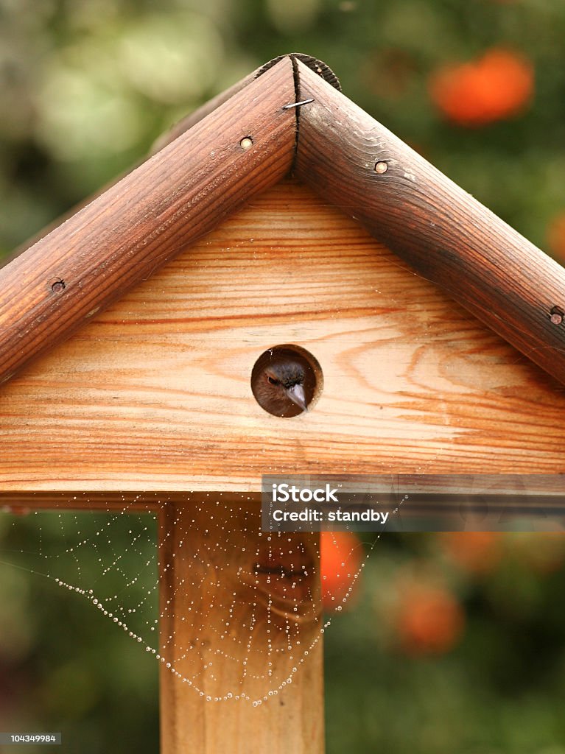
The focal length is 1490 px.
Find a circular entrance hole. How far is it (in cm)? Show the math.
Pixel: (286, 380)
Edges: (278, 415), (295, 345)
Apparent size = sqrt((295 - 278)^2 + (415 - 345)^2) = 72 px
True size ≈ 3.2 cm
Depth = focal length * true size / apparent size = 1490 * 3.2 / 72 = 66.2 cm
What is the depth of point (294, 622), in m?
0.715
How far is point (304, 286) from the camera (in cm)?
66.3
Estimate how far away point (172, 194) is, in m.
0.630
